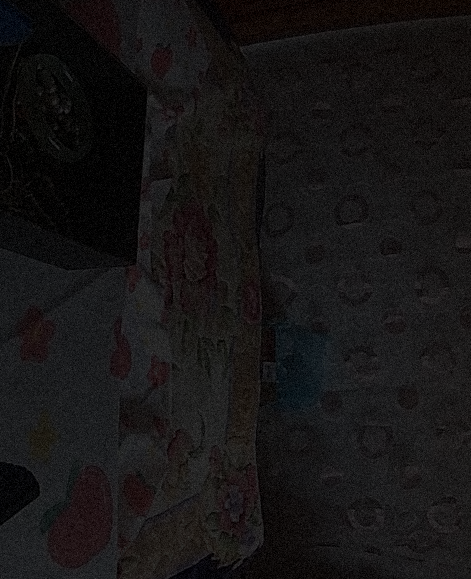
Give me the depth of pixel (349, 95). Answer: 2.17 metres.
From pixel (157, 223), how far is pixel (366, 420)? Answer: 1.40 metres.
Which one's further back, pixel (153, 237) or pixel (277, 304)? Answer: Pixel (277, 304).
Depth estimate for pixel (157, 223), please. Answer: 1.02 metres.
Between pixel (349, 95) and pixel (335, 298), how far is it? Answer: 0.91 metres.
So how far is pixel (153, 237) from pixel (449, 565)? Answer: 1.82 metres.
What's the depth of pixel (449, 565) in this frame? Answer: 1.79 metres.
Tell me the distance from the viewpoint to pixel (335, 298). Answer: 2.13 metres.
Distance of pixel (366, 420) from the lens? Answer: 2.03 metres.
